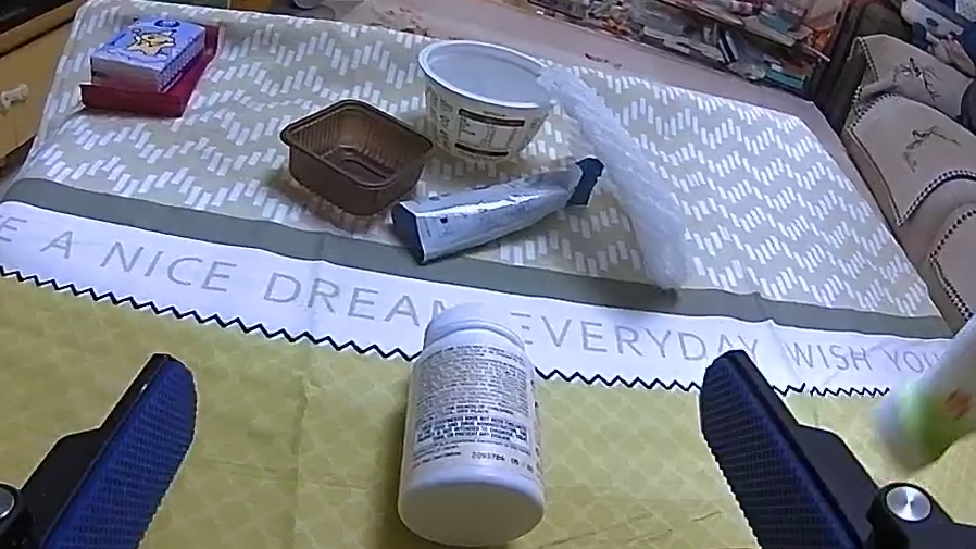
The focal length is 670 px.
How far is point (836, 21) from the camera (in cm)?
253.0
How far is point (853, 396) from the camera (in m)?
0.30
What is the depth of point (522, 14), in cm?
254.8
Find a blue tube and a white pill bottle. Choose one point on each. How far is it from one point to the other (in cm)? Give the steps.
Blue tube: pixel (501, 210), depth: about 35.0 cm
White pill bottle: pixel (468, 431), depth: about 19.8 cm
Offset across the image: about 6.8 cm
Depth offset = 35.0 - 19.8 = 15.2 cm
Distance = sqrt(offset across the image^2 + depth offset^2) = sqrt(6.8^2 + 15.2^2) = 16.7 cm
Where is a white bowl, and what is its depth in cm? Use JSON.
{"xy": [484, 112], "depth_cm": 38.5}
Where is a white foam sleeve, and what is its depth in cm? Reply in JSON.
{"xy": [618, 177], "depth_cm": 33.6}
